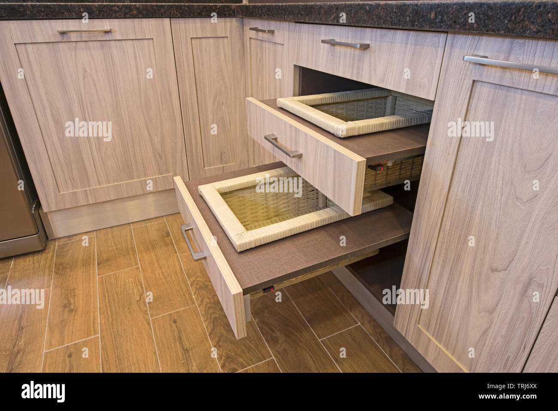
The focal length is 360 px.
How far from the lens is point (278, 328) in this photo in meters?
1.15

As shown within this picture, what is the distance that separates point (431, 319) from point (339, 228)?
0.96 feet

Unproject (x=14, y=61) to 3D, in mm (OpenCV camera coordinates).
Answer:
(-914, -499, 1239)

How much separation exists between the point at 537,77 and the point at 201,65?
4.25 feet

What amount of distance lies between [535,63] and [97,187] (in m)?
1.54

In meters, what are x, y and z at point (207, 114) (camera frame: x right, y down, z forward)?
(-0.32, -0.41, 1.62)

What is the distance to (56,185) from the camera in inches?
57.6

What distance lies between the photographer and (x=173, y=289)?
131cm

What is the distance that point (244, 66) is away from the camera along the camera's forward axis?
158 cm

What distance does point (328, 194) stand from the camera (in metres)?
0.78

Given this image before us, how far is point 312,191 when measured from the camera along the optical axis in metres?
1.08

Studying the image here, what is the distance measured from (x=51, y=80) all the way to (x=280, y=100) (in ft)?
2.94

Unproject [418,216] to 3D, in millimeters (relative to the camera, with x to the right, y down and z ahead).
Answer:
(304, 24, 782)

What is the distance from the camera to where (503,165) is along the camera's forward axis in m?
0.59

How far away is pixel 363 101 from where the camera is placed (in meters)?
1.15

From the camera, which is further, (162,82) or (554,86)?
(162,82)

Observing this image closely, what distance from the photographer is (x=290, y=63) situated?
119 centimetres

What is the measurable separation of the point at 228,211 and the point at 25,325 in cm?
85

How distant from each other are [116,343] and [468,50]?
3.83 feet

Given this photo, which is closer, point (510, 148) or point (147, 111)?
point (510, 148)
